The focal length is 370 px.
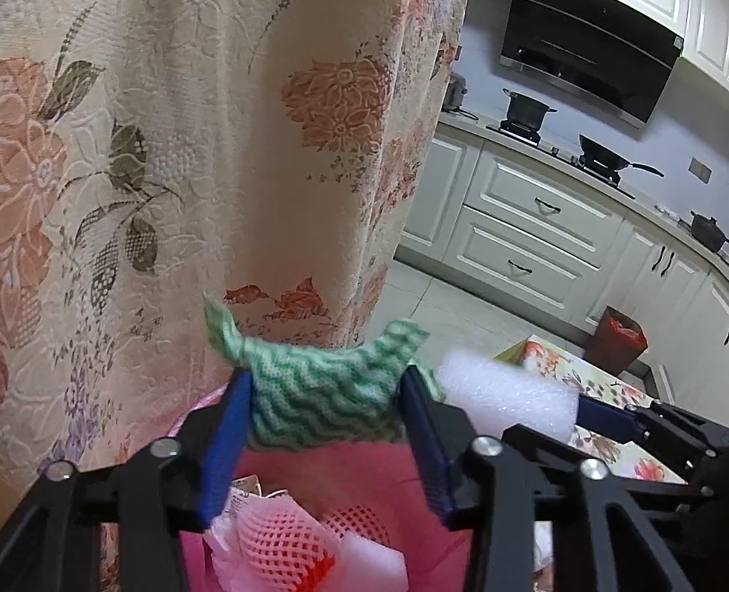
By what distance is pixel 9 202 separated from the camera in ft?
0.19

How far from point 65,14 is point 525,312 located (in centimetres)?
193.9

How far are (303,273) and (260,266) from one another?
0.118 feet

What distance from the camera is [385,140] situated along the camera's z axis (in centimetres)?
36.5

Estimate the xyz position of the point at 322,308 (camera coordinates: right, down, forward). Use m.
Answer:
(-0.036, 0.010, 0.314)

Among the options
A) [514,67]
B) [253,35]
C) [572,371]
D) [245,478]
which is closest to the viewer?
[253,35]

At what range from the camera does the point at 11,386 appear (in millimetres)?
68

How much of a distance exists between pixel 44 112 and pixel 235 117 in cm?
11.7

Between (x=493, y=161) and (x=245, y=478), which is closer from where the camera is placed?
(x=245, y=478)

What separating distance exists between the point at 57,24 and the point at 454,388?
0.22 m

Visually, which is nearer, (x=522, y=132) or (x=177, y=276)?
(x=177, y=276)

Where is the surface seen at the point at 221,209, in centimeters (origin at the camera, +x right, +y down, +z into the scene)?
(-8.1, -4.9, 19.9)

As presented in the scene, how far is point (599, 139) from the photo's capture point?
1.67 m

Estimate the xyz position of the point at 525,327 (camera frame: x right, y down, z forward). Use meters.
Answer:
(0.815, 0.159, 1.760)

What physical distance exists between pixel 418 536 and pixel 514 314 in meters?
1.69

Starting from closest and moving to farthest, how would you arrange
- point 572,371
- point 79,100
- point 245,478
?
point 79,100 < point 245,478 < point 572,371

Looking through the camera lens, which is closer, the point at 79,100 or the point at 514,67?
the point at 79,100

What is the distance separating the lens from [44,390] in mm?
85

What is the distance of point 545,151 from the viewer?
145.9 centimetres

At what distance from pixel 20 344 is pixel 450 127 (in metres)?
1.71

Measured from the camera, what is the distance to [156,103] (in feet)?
0.40

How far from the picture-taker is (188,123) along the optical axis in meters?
0.14

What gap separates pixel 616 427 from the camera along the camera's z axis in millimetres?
167
